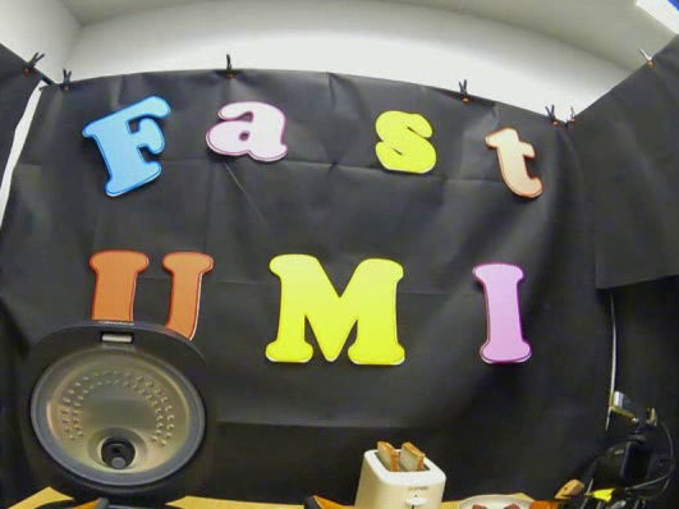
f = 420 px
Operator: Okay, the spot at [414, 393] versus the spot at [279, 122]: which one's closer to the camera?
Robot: Closer: the spot at [414, 393]
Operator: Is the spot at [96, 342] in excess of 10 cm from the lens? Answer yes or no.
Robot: yes
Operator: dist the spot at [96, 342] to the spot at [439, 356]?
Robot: Just about 76.8 cm.
